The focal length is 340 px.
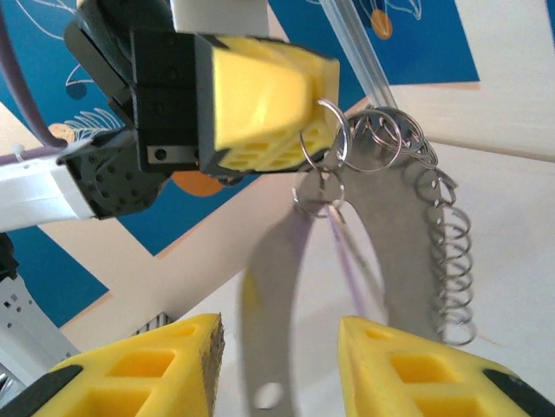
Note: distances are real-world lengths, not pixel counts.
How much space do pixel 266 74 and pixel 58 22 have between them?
68.3 centimetres

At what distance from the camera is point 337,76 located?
124 millimetres

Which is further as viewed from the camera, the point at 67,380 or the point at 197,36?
the point at 197,36

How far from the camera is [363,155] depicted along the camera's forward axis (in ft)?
0.36

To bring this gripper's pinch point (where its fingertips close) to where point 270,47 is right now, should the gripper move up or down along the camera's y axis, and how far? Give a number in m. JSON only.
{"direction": "up", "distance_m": 0.097}

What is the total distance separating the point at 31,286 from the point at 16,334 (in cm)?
38.9

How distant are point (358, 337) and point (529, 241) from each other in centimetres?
46.4

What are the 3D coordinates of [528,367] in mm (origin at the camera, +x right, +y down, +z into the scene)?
(245, 153, 327)

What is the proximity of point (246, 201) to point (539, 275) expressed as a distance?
0.56m

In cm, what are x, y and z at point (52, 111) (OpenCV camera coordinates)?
(-42.0, -18.2, 63.4)

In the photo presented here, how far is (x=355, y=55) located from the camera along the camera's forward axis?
751 millimetres

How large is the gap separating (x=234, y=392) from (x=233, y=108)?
499 millimetres

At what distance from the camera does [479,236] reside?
476 millimetres

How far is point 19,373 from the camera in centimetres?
40.9

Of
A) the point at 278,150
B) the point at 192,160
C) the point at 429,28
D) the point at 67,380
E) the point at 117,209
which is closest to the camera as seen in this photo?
the point at 67,380

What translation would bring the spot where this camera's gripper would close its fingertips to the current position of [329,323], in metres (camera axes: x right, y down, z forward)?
(0.079, 0.138, 0.413)

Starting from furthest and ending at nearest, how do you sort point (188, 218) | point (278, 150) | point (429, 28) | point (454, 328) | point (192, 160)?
1. point (188, 218)
2. point (429, 28)
3. point (454, 328)
4. point (192, 160)
5. point (278, 150)

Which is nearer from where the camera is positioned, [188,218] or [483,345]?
[483,345]

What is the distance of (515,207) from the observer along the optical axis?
481 millimetres

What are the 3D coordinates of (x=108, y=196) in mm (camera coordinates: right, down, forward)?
(-128, -9, 259)

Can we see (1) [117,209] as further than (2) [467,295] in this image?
No

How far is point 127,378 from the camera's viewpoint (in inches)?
2.38

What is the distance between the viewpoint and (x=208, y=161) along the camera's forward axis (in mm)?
136

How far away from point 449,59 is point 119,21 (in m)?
0.56

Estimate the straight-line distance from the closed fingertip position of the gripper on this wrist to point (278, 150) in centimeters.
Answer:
6.7

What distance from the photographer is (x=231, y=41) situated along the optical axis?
129mm

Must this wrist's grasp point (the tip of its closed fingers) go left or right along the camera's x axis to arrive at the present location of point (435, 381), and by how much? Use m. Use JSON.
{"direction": "right", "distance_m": 0.031}
